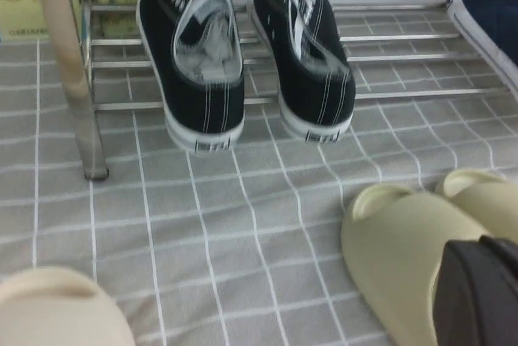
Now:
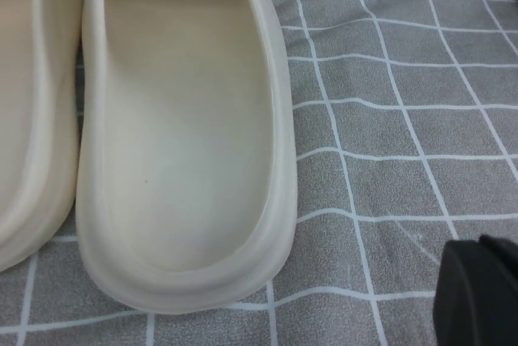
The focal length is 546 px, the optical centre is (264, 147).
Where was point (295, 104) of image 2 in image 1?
out of view
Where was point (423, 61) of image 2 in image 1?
out of view
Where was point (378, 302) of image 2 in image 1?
out of view
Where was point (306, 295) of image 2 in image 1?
out of view
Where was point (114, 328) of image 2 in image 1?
out of view
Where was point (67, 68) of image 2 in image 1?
out of view
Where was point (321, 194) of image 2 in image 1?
out of view
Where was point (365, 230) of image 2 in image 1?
out of view
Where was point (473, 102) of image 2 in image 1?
out of view
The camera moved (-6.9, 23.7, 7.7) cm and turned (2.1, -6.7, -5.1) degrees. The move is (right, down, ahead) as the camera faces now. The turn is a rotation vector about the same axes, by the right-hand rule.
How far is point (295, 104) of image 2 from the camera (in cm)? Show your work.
Match in image 1: out of view, so can't triangulate
Depth by eye ≈ 30.0 cm
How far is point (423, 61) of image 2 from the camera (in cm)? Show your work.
Match in image 1: out of view, so can't triangulate
Depth by eye ≈ 34.6 cm
